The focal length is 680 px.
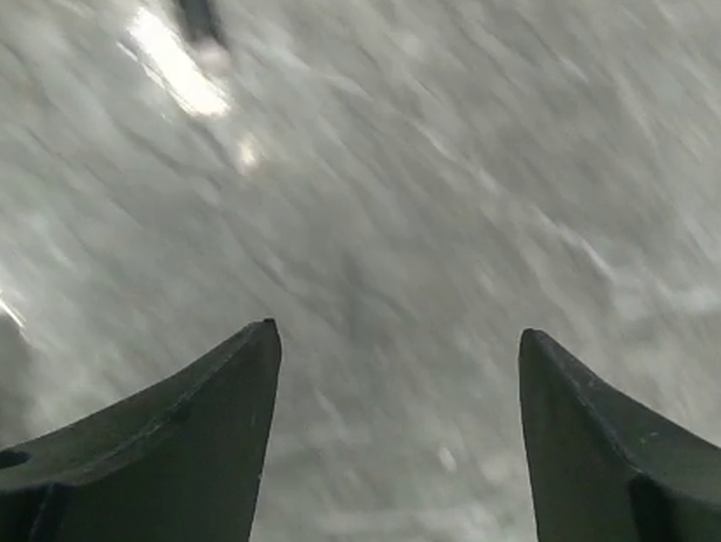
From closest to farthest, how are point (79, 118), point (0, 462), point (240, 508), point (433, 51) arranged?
point (0, 462) → point (240, 508) → point (79, 118) → point (433, 51)

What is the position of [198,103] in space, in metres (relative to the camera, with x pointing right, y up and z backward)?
(-0.063, 0.066, -0.274)

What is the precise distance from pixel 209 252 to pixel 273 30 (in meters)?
0.093

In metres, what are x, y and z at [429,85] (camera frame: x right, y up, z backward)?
(0.030, 0.080, -0.293)

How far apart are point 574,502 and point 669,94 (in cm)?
28.5

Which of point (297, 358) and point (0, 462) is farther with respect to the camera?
point (297, 358)

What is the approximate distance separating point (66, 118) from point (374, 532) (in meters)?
0.224

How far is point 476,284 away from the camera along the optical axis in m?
0.314

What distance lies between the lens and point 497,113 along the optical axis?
0.302 metres

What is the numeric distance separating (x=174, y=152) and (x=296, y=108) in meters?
0.051

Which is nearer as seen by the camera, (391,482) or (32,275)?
(32,275)

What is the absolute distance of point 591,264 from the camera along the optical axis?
1.068 ft

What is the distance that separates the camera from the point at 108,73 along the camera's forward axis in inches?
10.45

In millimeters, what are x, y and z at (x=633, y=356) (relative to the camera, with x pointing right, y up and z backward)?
(141, -45, -341)

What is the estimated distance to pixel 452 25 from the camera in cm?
29.0

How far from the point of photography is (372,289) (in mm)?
303

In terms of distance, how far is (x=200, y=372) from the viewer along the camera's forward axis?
0.115 m

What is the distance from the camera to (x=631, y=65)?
31.2 centimetres

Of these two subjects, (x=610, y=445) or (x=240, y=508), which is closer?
(x=610, y=445)

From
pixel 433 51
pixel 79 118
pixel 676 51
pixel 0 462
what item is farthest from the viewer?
pixel 676 51

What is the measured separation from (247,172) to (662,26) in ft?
0.682

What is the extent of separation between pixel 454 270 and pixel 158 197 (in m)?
0.130

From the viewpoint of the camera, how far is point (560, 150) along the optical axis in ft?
1.022
